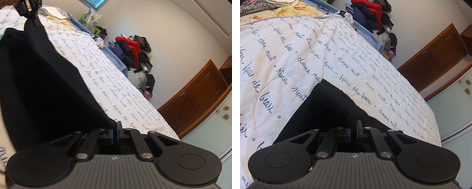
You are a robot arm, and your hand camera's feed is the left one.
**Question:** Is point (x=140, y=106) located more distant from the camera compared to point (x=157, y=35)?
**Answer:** No.

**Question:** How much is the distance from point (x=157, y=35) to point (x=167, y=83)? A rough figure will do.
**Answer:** 1.2 m.

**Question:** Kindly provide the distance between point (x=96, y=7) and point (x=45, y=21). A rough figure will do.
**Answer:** 2.6 m.

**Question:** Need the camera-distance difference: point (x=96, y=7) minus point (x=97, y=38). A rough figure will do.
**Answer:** 1.1 m.

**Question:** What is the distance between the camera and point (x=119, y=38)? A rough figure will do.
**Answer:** 2.0 m.

